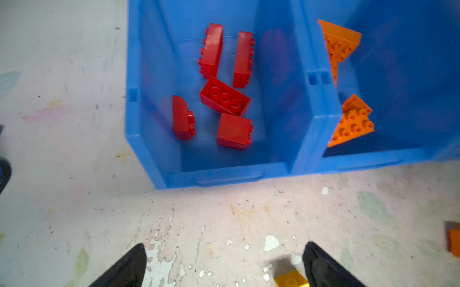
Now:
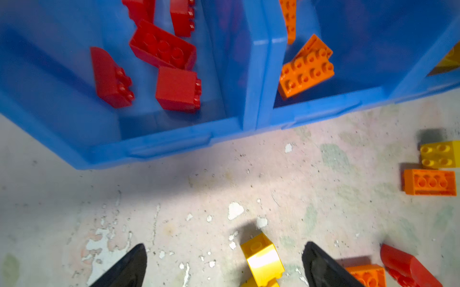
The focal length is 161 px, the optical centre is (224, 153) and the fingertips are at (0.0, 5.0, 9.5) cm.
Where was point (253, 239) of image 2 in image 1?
[286, 275]
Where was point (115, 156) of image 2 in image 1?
[185, 182]
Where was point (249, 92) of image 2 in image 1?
[303, 148]
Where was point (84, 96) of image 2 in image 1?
[165, 131]
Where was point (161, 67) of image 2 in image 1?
[223, 113]
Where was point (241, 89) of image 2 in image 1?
[293, 143]
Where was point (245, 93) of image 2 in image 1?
[299, 148]
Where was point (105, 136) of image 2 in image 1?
[174, 163]
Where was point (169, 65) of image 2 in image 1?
[228, 112]
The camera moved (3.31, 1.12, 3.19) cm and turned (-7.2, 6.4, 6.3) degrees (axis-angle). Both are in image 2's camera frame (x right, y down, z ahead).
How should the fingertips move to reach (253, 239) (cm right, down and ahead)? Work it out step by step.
Same point in image 1: (286, 275)
Lens distortion: small
Without the rotation = (286, 275) rotated by (7.2, -6.4, -6.3) degrees = (273, 237)
Shift in x = 273 - 253 = 20 px
Pixels from centre = 273 - 224 = 49 px
Depth = (focal length * move right - pixels from centre * move ahead) / shift = (161 * 3.31 - 49 * 3.19) / 20 = (532.91 - 156.31) / 20 = 376.6 / 20 = 18.8 cm
Right of the camera ~ 3.3 cm
Down from the camera ~ 9.4 cm
Offset = (right, down, depth) - fingertips = (3.3, 9.4, 18.8) - (0.0, 5.0, 9.5) = (3.3, 4.4, 9.3) cm
Between the fingers? no
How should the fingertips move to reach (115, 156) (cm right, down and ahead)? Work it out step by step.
Same point in image 1: (185, 182)
Lens distortion: small
Without the rotation = (185, 182) rotated by (7.2, -6.4, -6.3) degrees = (169, 167)
Shift in x = 169 - 115 = 54 px
Pixels from centre = 169 - 224 = -55 px
Depth = (focal length * move right - pixels from centre * move ahead) / shift = (161 * 3.31 - (-55) * 3.19) / 54 = (532.91 - (-175.45)) / 54 = 708.36 / 54 = 13.1 cm
Right of the camera = (x - centre x) * depth / focal length = (115 - 224) * 13.1 / 161 = -8.9 cm
Down from the camera = (y - centre y) * depth / focal length = (156 - 153) * 13.1 / 161 = 0.2 cm
Offset = (right, down, depth) - fingertips = (-8.9, 0.2, 13.1) - (0.0, 5.0, 9.5) = (-8.9, -4.8, 3.6) cm
Between the fingers? no
